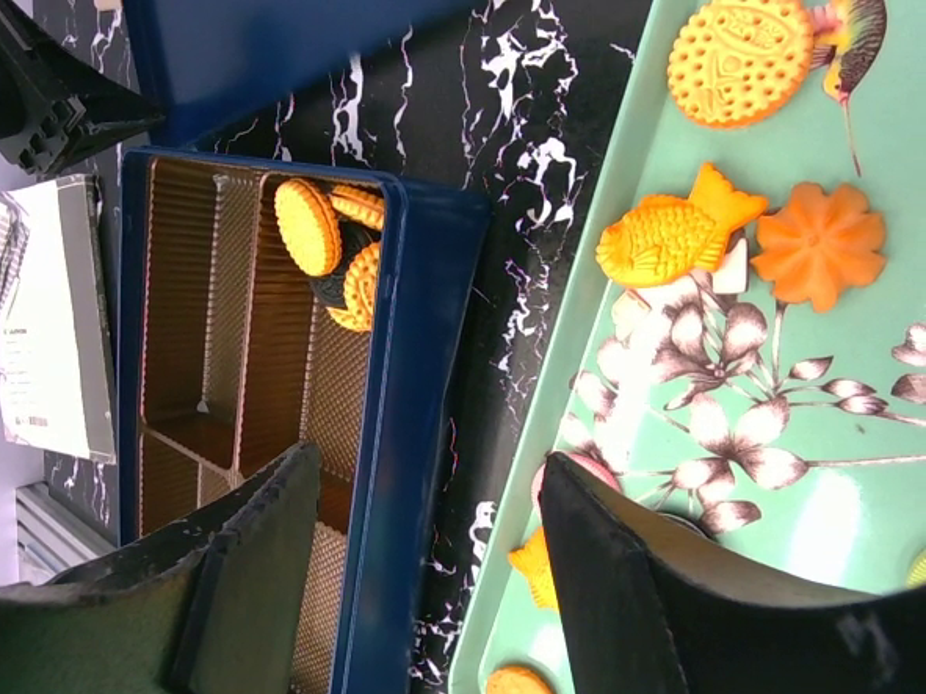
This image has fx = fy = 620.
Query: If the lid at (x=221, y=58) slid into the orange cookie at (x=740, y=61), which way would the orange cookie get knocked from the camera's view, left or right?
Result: right
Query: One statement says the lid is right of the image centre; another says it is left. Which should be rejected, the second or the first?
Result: the first
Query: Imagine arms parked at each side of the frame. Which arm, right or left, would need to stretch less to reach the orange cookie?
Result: right
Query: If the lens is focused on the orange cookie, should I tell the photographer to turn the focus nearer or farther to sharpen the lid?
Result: farther
